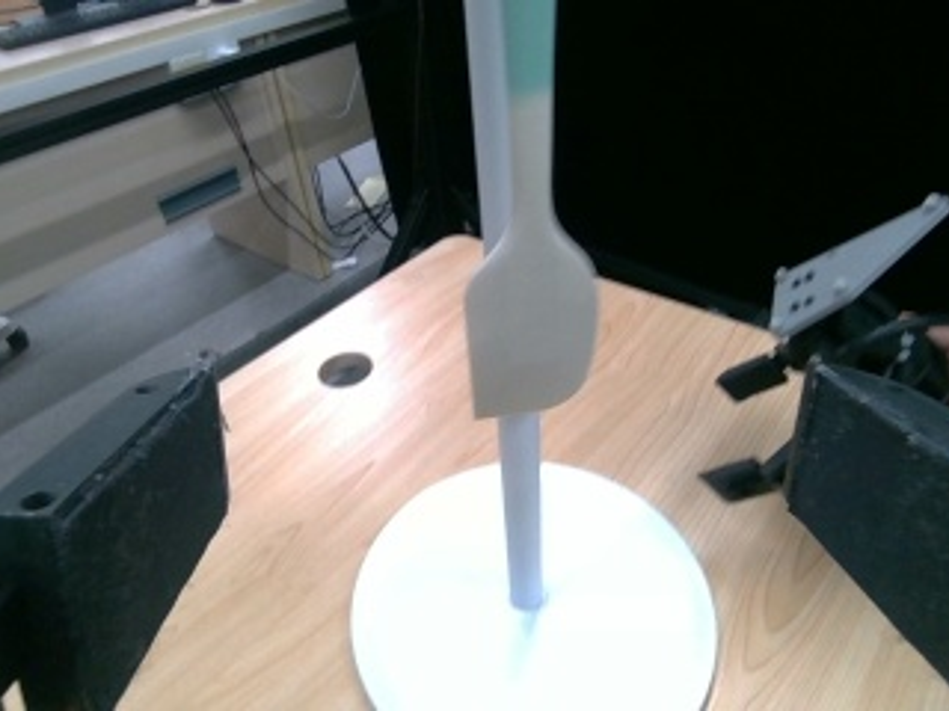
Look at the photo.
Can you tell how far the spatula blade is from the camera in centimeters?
Around 22.2 cm.
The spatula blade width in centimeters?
Maybe 4.5 cm.
